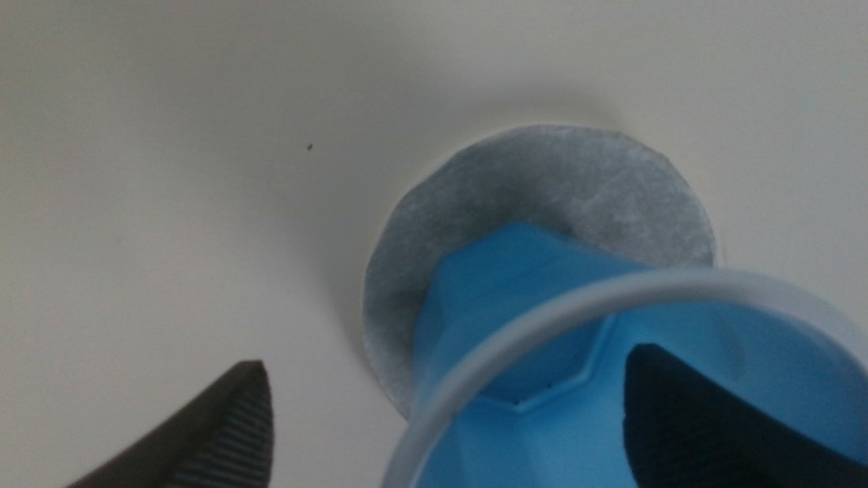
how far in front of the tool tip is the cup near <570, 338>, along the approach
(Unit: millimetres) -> 33
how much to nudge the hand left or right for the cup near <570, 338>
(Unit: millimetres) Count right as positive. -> 30
